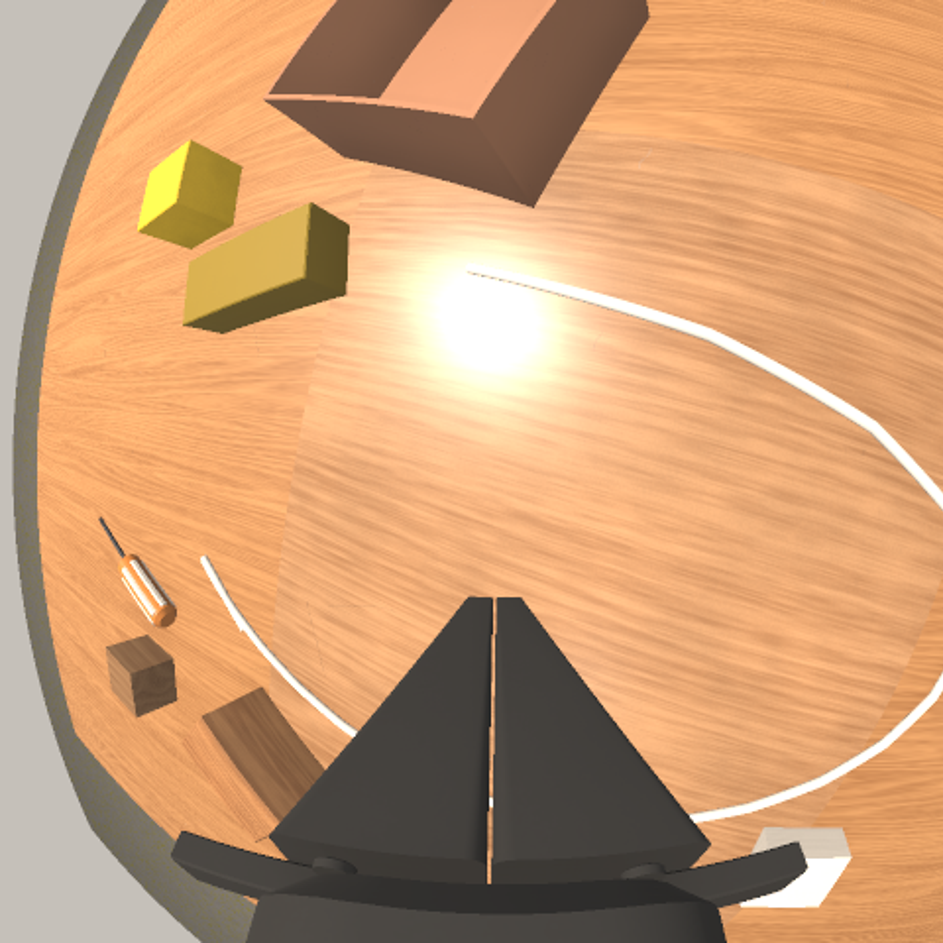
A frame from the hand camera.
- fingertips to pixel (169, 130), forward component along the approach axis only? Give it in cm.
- 26.6 centimetres
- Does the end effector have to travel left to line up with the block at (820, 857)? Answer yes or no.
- no
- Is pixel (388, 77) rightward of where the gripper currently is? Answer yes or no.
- no
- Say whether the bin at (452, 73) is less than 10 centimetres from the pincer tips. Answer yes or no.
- no
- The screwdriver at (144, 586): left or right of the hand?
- left
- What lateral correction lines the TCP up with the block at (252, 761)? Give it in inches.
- 4.7 inches left
